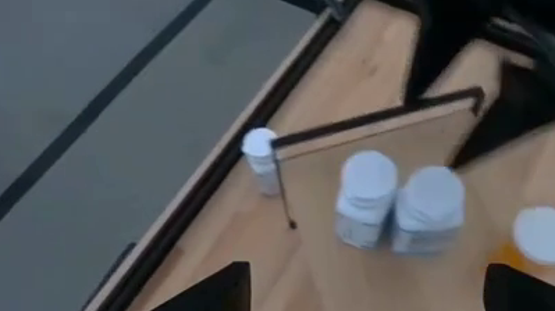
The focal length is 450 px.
Compute the distance between the fingertips and the white bottle at [367, 190]. Measure in inches. Answer in JSON. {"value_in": 8.0}
Gripper pointing at the white cap at [544, 228] with under 2 inches of offset from its axis? Answer in JSON. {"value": false}
Determine the axial distance between the fingertips and the white cap at [544, 228]. Measure in inches. Answer in JSON. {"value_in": 7.5}
